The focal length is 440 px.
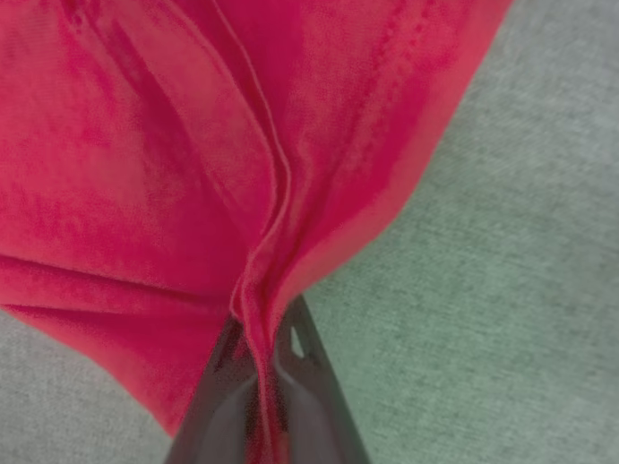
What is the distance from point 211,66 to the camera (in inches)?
3.39

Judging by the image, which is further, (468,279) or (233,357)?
(468,279)

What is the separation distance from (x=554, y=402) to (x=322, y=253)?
0.07 meters

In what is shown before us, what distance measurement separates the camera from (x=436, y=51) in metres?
0.09

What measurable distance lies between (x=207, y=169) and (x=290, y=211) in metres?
0.02

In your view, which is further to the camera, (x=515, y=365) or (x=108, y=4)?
(x=515, y=365)

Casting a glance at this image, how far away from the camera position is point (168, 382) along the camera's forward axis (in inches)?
4.05

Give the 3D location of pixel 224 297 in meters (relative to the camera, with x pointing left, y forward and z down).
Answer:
(0.019, 0.099, 0.015)

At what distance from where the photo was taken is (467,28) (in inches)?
3.38

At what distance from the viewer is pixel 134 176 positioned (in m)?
0.09

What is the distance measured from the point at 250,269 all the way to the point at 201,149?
0.090 feet

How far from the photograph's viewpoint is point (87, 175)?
0.09 m

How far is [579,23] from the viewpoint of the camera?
0.09 metres

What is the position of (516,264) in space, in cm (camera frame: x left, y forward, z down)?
(-4.6, 10.5, 0.7)

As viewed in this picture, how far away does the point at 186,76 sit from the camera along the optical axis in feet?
0.28

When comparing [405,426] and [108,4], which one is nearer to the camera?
[108,4]

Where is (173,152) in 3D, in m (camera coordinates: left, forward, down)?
(0.029, 0.092, -0.017)

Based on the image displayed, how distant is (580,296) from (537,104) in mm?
45

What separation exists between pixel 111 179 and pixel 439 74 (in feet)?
0.24

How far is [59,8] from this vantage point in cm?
8.4

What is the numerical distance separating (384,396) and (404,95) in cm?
7.4
